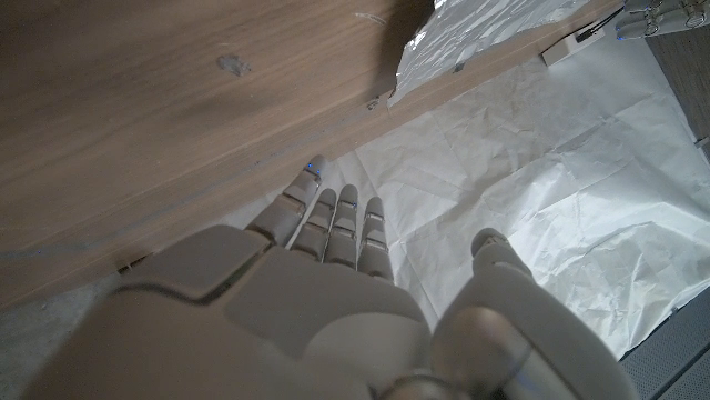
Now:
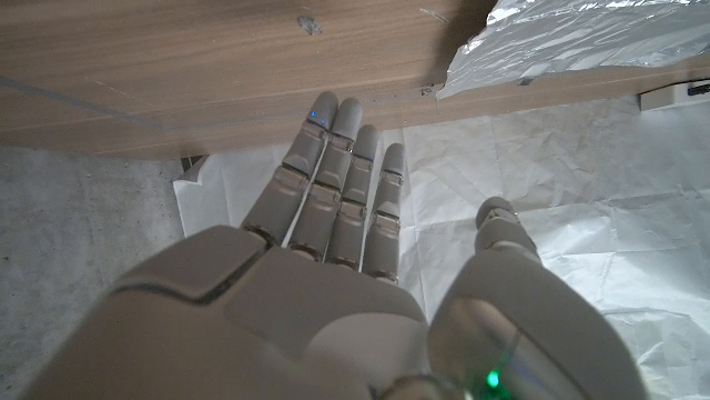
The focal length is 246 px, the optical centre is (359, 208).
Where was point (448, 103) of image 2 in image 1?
[395, 110]
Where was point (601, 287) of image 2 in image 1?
[579, 226]
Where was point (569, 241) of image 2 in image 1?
[539, 197]
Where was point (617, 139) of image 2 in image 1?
[540, 95]
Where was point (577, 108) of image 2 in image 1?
[499, 80]
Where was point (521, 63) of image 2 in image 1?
[455, 49]
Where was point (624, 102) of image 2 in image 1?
[532, 64]
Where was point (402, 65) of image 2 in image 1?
[345, 84]
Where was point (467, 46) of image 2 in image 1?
[413, 41]
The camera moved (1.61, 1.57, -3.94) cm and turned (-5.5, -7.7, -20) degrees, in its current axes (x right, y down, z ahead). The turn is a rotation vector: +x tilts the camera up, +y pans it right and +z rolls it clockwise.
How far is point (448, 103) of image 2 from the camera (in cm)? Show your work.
Same point in image 1: (395, 110)
Lens distortion: small, but non-square pixels can throw off triangulation
Depth ≈ 47.8 cm
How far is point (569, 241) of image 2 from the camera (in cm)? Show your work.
Same point in image 1: (539, 197)
Lens distortion: small
Corrected for the turn = (539, 197) rotated by (5.5, 7.7, 20) degrees = (590, 247)
Parallax in x = 590 - 569 = 21 px
Pixels from centre = 590 - 359 = 231 px
Depth = (focal length · move right - pixels from centre · move ahead) / parallax = (246 · 1.61 - 231 · (-3.94)) / 21 = (396.06 - (-910.14)) / 21 = 1306.2 / 21 = 62.2 cm
